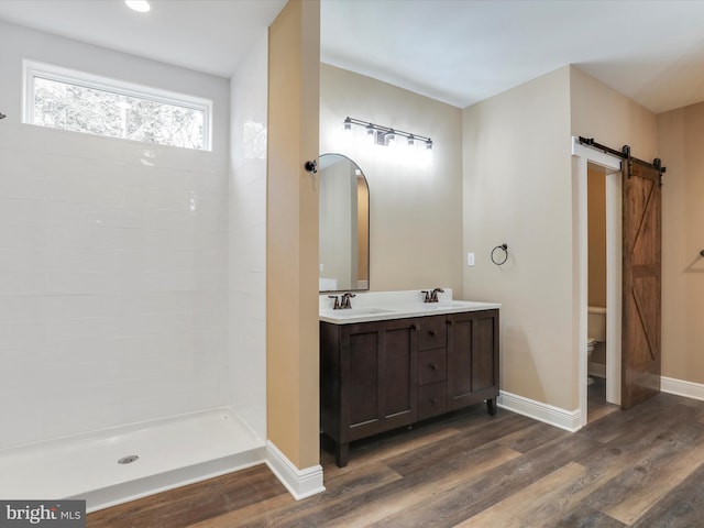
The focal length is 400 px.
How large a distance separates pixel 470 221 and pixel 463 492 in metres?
2.32

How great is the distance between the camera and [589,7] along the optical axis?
7.54 ft

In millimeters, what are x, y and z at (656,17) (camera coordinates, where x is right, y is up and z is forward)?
(1834, 1489, 2383)

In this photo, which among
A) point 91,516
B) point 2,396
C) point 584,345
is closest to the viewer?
point 91,516

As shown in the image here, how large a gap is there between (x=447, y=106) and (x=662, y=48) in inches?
61.6

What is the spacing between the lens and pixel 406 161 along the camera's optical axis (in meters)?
3.35

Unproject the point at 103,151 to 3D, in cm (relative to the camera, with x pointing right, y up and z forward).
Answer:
(-163, 74, 260)

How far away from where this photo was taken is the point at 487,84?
327cm

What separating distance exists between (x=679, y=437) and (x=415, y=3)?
3.35 m

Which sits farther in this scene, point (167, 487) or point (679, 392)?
point (679, 392)

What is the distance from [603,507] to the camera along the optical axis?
76.5 inches

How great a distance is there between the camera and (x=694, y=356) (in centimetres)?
360

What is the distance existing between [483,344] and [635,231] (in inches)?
67.6

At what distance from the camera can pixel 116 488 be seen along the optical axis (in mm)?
1978

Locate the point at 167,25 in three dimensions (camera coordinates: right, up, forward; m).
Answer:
(-1.09, 1.41, 2.34)

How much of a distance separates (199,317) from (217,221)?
730mm

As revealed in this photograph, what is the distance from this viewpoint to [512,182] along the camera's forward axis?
331 cm

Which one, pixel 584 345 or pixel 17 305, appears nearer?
pixel 17 305

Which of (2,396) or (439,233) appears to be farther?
(439,233)

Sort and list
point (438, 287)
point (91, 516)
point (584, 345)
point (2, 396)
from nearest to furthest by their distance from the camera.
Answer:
1. point (91, 516)
2. point (2, 396)
3. point (584, 345)
4. point (438, 287)

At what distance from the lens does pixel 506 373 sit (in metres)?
3.35

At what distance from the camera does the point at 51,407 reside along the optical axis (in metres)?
2.43

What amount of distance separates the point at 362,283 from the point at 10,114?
96.2 inches
